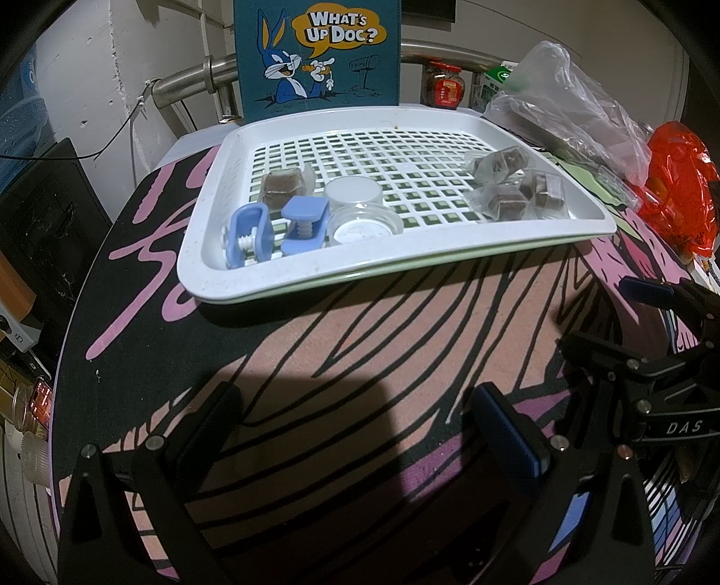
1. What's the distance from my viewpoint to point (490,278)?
Around 0.155m.
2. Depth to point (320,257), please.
Around 0.110m.
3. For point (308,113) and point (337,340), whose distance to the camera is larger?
Point (308,113).
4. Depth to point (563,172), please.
Around 0.194m.
